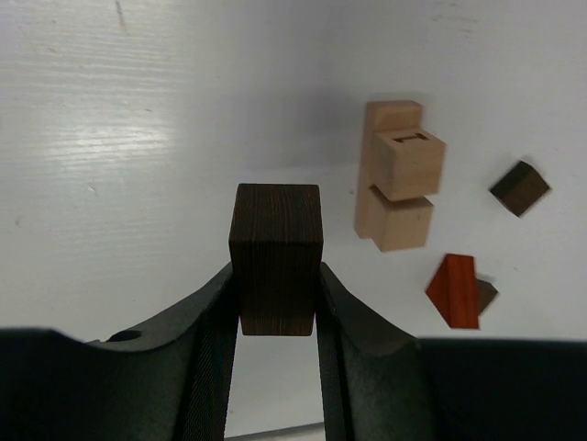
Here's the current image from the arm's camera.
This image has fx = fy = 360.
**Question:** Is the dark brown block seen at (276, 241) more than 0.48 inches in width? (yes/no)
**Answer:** Yes.

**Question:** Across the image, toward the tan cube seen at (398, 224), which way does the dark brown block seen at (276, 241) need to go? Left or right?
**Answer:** Right.

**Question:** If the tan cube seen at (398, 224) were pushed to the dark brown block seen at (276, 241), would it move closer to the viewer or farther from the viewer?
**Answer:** Closer.

